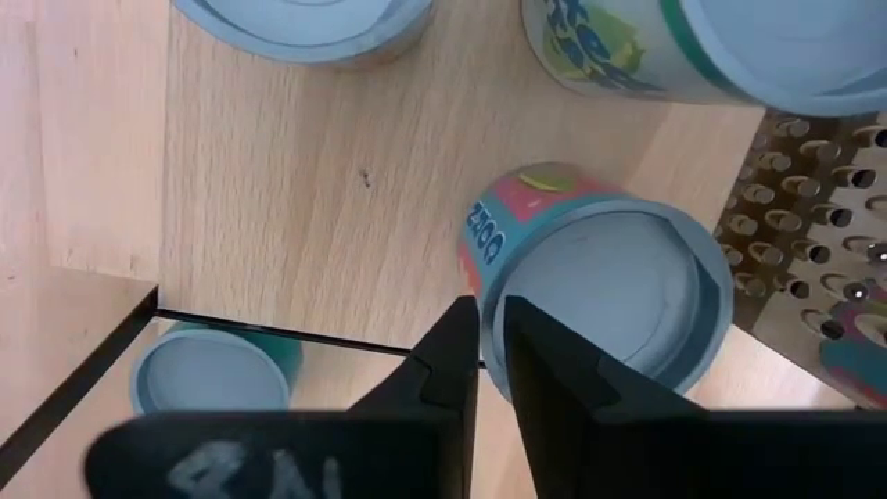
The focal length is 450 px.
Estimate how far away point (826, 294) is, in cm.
14.5
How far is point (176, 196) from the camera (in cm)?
17.3
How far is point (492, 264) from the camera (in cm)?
11.3
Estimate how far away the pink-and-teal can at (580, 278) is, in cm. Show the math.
Real size ≈ 6.7 cm
Edge pixels: (470, 283), (729, 273)
Size in the image = √((729 − 470)² + (283 − 273)²) = 259 px
Depth = focal length × real size / size in the image = 450 × 6.7 / 259 = 11.6 cm
